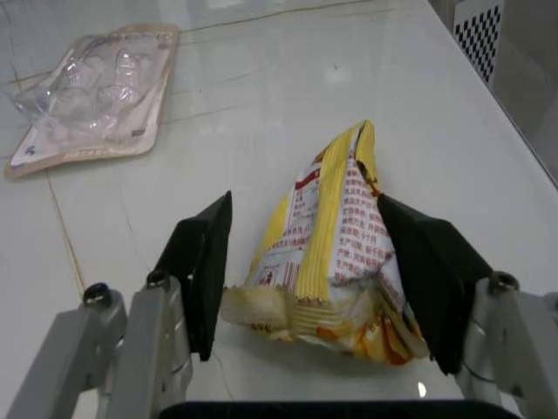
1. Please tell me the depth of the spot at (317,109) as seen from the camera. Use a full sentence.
Relative to the camera, the spot at (317,109) sits at a depth of 8.1 in.
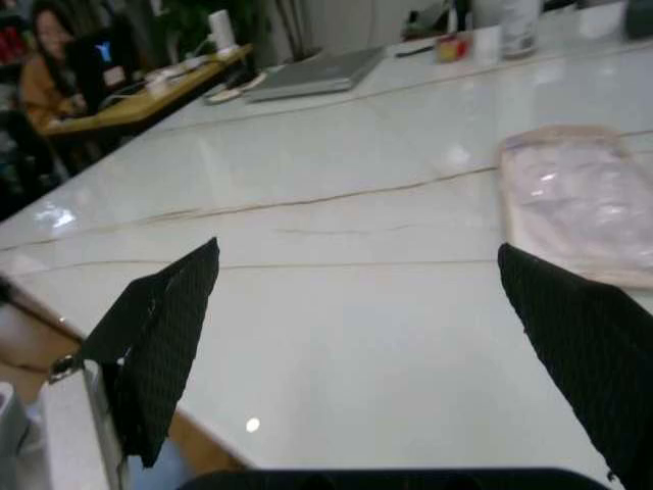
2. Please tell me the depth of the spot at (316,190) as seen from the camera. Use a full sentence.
Relative to the camera, the spot at (316,190) sits at a depth of 16.1 in.
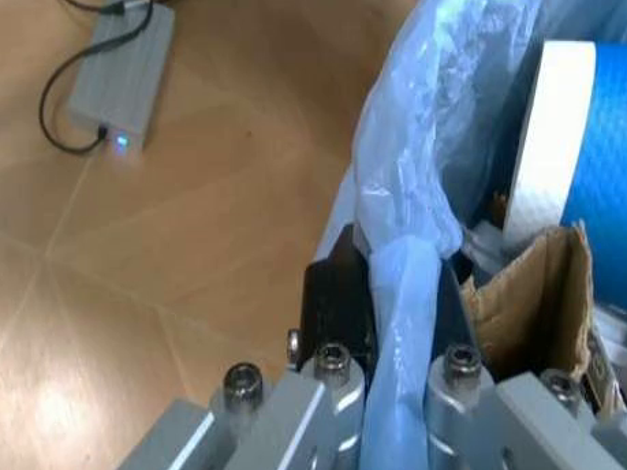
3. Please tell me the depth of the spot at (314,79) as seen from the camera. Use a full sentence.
Relative to the camera, the spot at (314,79) sits at a depth of 43.4 in.
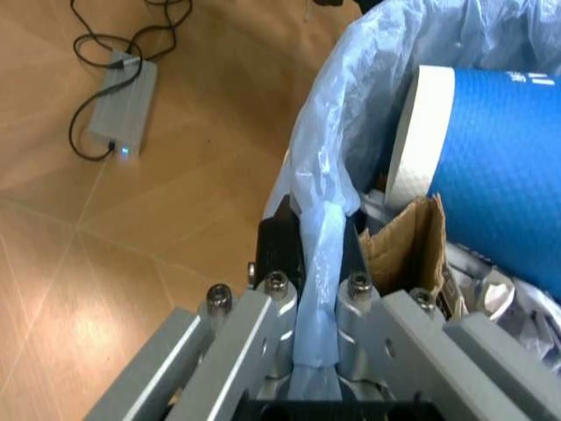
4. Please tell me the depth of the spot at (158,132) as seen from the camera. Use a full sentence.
Relative to the camera, the spot at (158,132) sits at a depth of 35.9 in.
